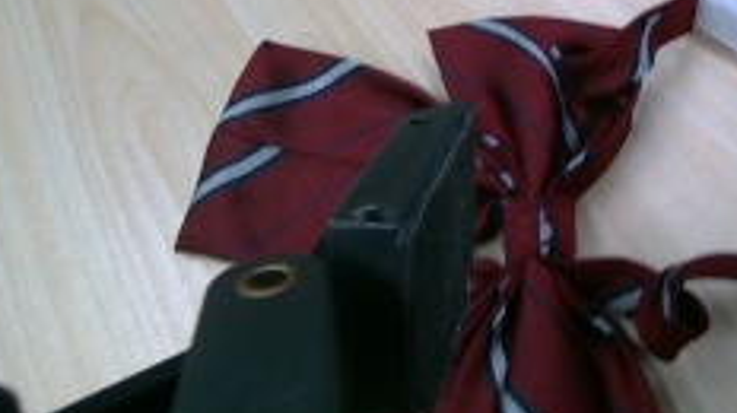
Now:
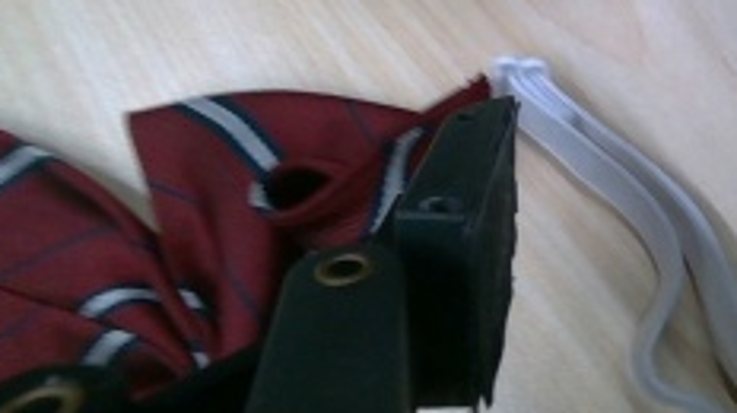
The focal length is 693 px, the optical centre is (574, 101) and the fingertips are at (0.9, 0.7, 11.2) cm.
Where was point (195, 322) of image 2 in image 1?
[498, 156]
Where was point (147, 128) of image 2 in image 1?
[444, 40]
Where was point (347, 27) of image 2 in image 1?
out of view
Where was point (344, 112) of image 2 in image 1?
[579, 29]
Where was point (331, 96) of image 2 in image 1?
[568, 21]
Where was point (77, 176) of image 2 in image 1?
[389, 77]
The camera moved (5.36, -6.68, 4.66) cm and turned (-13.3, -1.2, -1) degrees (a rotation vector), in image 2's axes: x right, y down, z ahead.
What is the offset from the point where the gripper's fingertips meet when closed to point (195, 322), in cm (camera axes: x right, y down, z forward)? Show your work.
Same point in image 1: (498, 156)
Lens distortion: small
Without the rotation = (498, 156) rotated by (13.3, 1.2, 1) degrees = (513, -7)
Parallax in y = -7 - 322 = -329 px
Pixels from centre = -7 - 101 = -108 px
Depth = (focal length × move down - pixels from centre × move ahead) / parallax = (693 × (-6.68) - (-108) × 4.66) / (-329) = (-4629.24 - (-503.28)) / (-329) = -4125.96 / (-329) = 12.5 cm
Right of the camera = (x - centre x) × depth / focal length = (195 - 574) × 12.5 / 693 = -6.8 cm
Down from the camera = (y - centre y) × depth / focal length = (322 - 101) × 12.5 / 693 = 4.0 cm
Offset = (right, down, depth) - fingertips = (-6.8, 4.0, 12.5) - (0.9, 0.7, 11.2) = (-7.7, 3.3, 1.3) cm
If I closed now, would that point be between the fingertips? no
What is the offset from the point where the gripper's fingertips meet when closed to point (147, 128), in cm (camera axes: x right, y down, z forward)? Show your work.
Same point in image 1: (444, 40)
Lens distortion: small
Without the rotation = (444, 40) rotated by (13.3, 1.2, 1) degrees = (456, -130)
Parallax in x = 456 - 147 = 309 px
Pixels from centre = 456 - 574 = -118 px
Depth = (focal length × move right - pixels from centre × move ahead) / parallax = (693 × 5.36 - (-118) × 4.66) / 309 = (3714.48 - (-549.88)) / 309 = 4264.36 / 309 = 13.8 cm
Right of the camera = (x - centre x) × depth / focal length = (147 - 574) × 13.8 / 693 = -8.5 cm
Down from the camera = (y - centre y) × depth / focal length = (128 - 101) × 13.8 / 693 = 0.5 cm
Offset = (right, down, depth) - fingertips = (-8.5, 0.5, 13.8) - (0.9, 0.7, 11.2) = (-9.4, -0.2, 2.6) cm
If I closed now, would that point be between the fingertips? no
